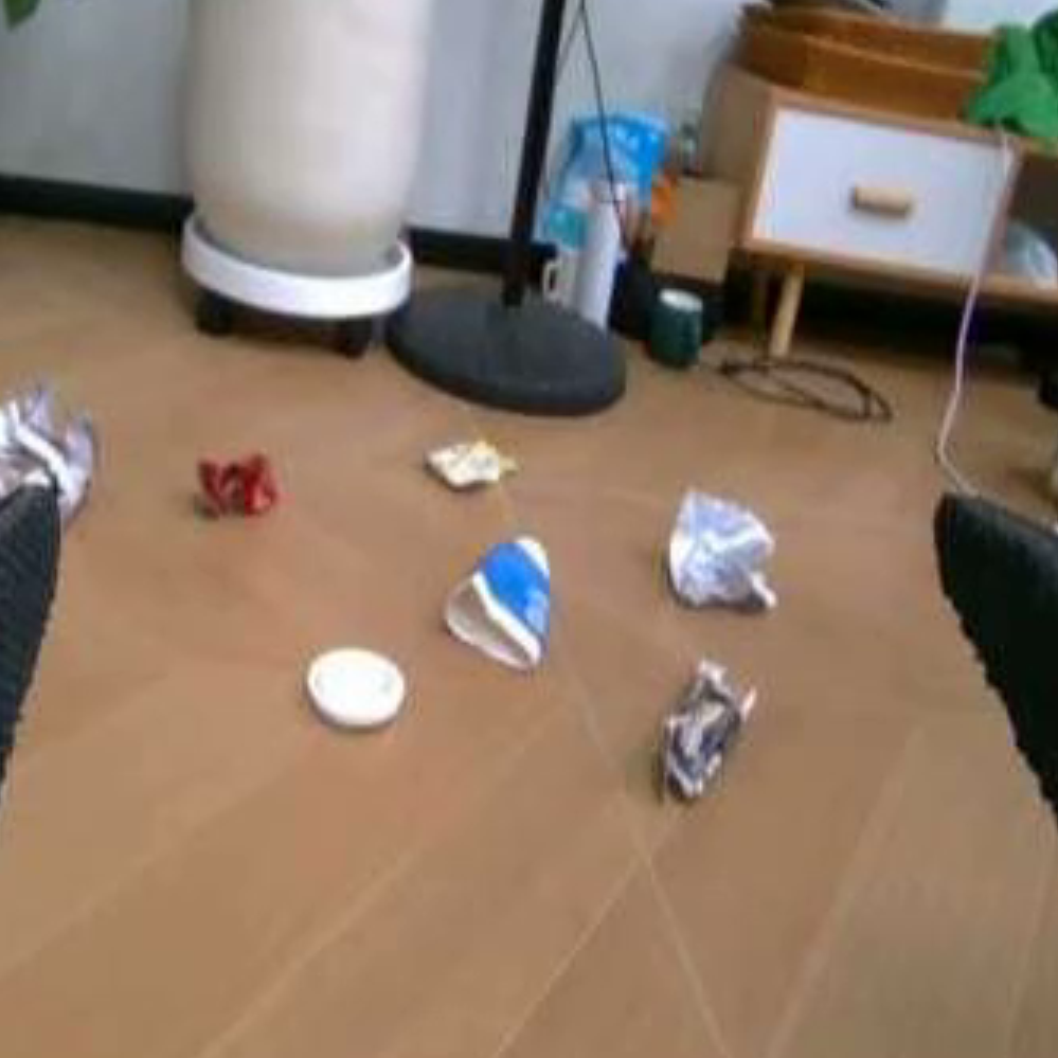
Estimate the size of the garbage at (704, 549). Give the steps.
True size: about 12.0 cm
Opposite edges: (668, 549), (770, 549)
Apparent size = 770 - 668 = 102 px
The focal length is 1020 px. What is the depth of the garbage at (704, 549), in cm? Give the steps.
Distance from the camera = focal length * true size / apparent size = 1020 * 12.0 / 102 = 120.0 cm
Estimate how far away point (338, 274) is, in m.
1.63
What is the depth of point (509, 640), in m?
1.07
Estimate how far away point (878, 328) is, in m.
2.30
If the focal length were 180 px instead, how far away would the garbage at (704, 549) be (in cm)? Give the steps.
Distance from the camera = focal length * true size / apparent size = 180 * 12.0 / 102 = 21.2 cm
